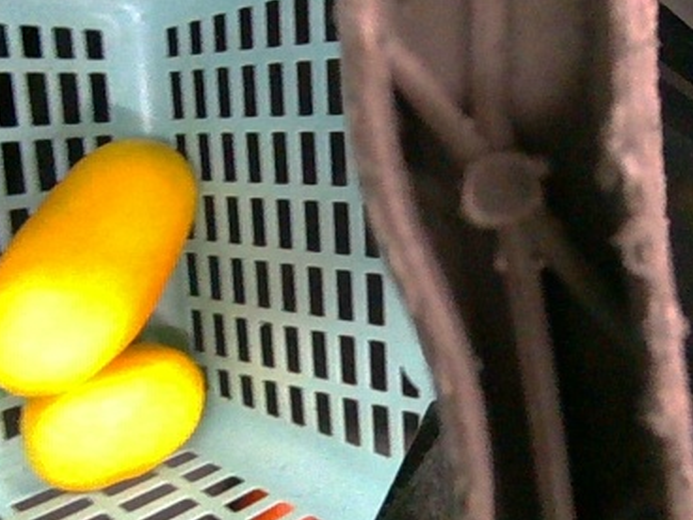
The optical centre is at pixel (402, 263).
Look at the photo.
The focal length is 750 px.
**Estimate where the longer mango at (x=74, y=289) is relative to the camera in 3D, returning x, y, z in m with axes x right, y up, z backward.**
(-0.113, -0.009, -0.258)

